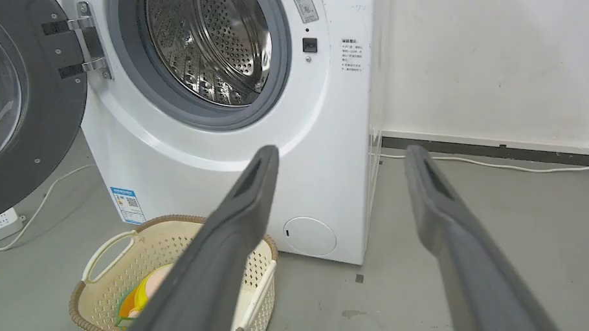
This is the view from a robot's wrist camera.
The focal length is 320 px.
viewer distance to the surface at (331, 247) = 667 mm
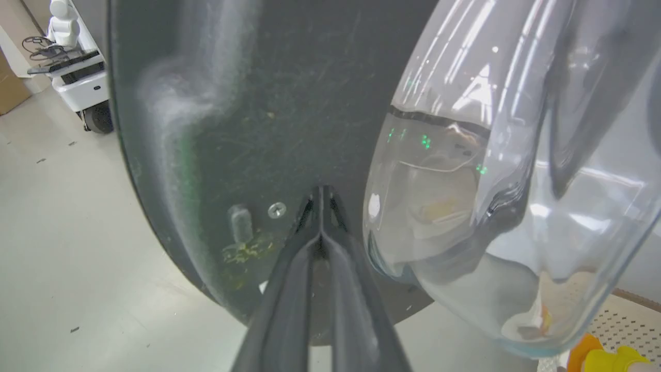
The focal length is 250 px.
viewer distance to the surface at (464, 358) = 466 mm
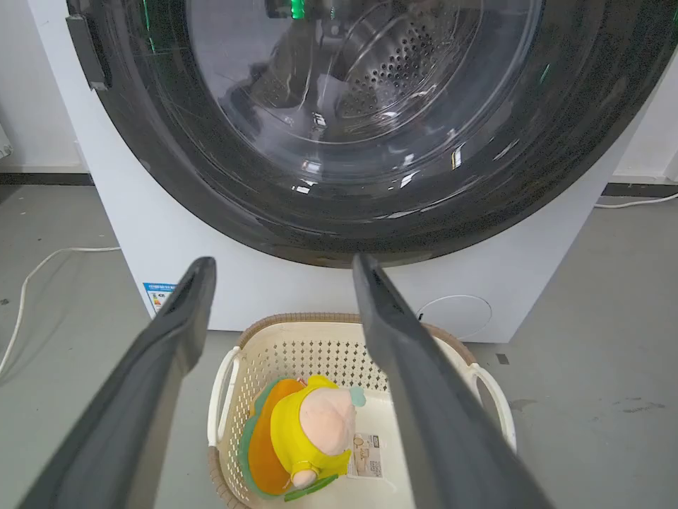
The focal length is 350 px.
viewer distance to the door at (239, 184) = 362 mm
